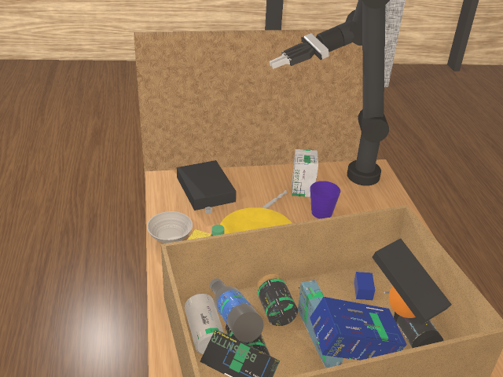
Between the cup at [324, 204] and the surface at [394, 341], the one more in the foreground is the surface at [394, 341].
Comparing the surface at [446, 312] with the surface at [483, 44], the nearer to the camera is the surface at [446, 312].
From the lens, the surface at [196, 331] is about 121 cm away.
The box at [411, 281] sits 119 cm from the camera.
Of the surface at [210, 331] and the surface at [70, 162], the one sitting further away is the surface at [70, 162].
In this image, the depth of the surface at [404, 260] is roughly 121 cm.
